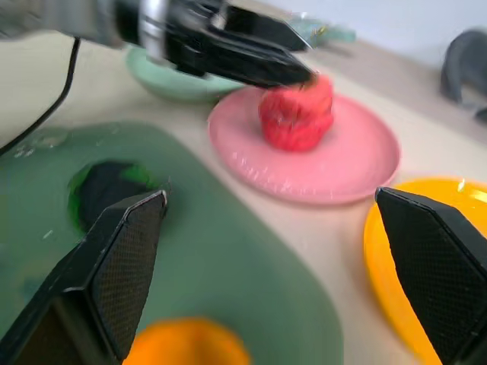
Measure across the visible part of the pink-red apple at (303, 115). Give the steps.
Real span ≈ 7.1 cm
Edge pixels: (262, 128), (332, 107)
Apparent span = √((332 − 262)² + (128 − 107)²) = 73 px
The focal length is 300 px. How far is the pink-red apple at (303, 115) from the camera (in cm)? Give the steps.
Distance from the camera = focal length × real span / apparent span = 300 × 7.1 / 73 = 29.2 cm
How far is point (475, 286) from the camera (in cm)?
6.0
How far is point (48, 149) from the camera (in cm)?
28.0
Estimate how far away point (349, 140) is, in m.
0.328
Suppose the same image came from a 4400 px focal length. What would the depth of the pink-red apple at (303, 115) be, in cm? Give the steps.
Distance from the camera = focal length × real span / apparent span = 4400 × 7.1 / 73 = 427.9 cm
